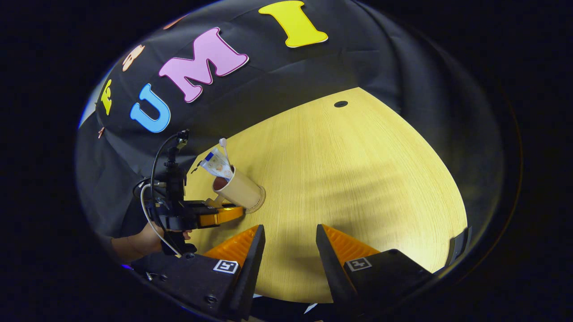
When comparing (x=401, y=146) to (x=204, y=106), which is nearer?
(x=401, y=146)

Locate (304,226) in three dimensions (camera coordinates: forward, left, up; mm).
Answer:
(249, -34, -131)

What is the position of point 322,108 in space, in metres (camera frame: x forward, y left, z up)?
(0.503, -0.136, 0.251)

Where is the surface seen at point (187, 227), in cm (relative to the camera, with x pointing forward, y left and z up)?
(19.3, 18.1, -12.9)

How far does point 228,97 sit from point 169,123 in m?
0.408

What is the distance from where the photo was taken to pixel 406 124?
0.857ft

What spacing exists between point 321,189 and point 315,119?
1.003 ft

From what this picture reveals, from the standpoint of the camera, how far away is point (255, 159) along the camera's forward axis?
0.493m

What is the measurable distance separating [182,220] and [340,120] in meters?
0.489

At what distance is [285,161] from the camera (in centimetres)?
40.6

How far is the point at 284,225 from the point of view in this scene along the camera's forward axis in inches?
10.65

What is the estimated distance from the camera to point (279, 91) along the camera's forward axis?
535 millimetres

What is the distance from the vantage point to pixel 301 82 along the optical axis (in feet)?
1.647

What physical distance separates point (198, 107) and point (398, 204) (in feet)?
2.687

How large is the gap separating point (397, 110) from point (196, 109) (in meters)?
1.006

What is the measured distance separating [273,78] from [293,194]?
0.504 m

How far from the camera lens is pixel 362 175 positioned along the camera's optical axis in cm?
25.5

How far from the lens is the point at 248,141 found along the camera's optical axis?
625 mm

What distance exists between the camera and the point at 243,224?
322 millimetres

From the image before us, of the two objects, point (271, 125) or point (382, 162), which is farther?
point (271, 125)

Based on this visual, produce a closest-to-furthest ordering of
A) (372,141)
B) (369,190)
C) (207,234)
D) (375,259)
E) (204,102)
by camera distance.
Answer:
(375,259) → (369,190) → (372,141) → (207,234) → (204,102)

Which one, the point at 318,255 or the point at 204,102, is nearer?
the point at 318,255

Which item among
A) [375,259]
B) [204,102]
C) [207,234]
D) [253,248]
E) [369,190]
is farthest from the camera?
[204,102]
